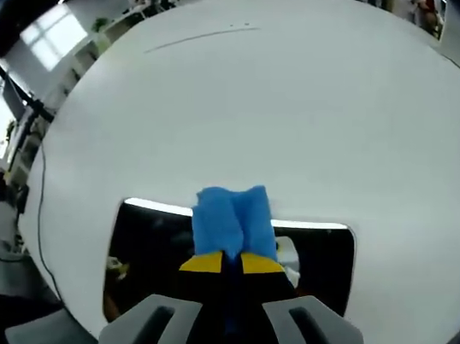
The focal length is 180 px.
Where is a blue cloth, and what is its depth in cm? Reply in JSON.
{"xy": [231, 221], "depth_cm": 11.2}
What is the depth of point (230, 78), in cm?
22.3
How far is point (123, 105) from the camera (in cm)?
27.1
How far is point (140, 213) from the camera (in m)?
0.165
